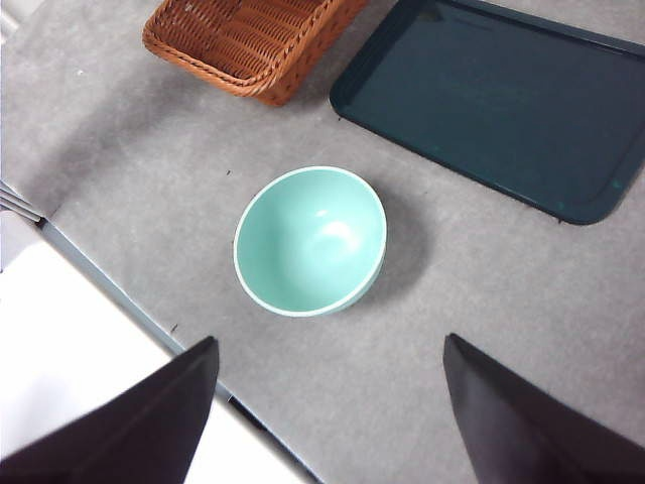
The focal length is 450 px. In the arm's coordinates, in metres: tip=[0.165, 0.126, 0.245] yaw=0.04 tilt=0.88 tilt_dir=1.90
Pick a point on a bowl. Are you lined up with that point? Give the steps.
Bowl: pixel (311, 240)
Where the gripper would land if it went straight down: (435, 422)
Gap right in the picture ≈ -0.088 m
Gap up in the picture ≈ 0.144 m
Picture right, in the arm's axes = (cos(yaw), sin(yaw)) = (cos(0.04), sin(0.04)) = (0.999, 0.040)
Picture up, in the arm's axes = (-sin(yaw), cos(yaw)) = (-0.040, 0.999)
Move = gap right × picture right + gap up × picture up = -0.088 × (0.999, 0.040) + 0.144 × (-0.040, 0.999) = (-0.094, 0.140) m
New position = tip + move = (0.165, 0.126) + (-0.094, 0.140) = (0.071, 0.266) m
Length of the move = √((-0.094)² + 0.140²) = 0.169 m
Lined up (within 0.02 m)? 0.169 ≥ 0.02, so no
